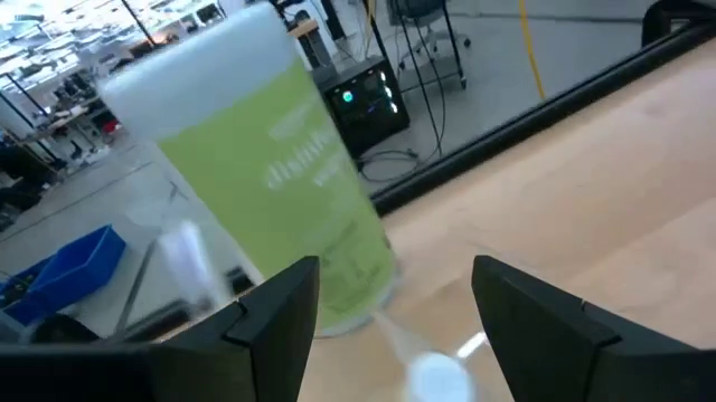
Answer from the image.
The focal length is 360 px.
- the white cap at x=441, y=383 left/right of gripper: right
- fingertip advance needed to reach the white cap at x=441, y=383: 0.063 meters
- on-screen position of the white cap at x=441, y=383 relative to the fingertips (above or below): below
